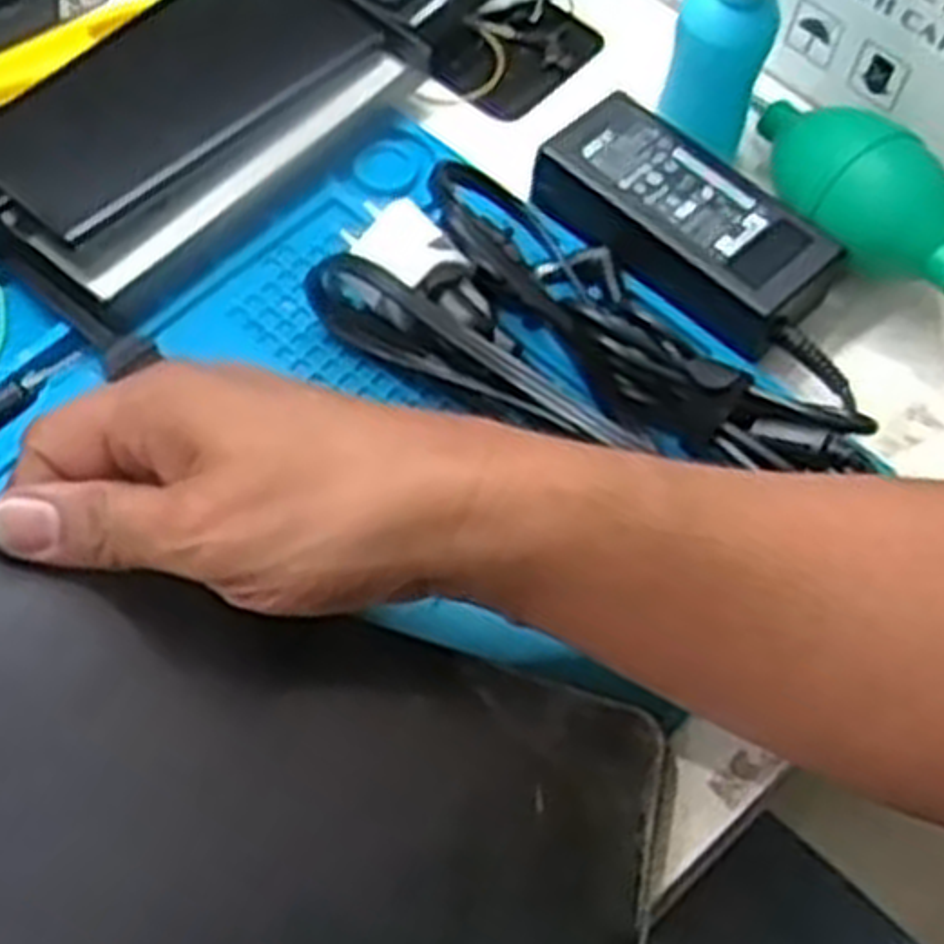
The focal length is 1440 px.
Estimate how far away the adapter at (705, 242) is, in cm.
52.3
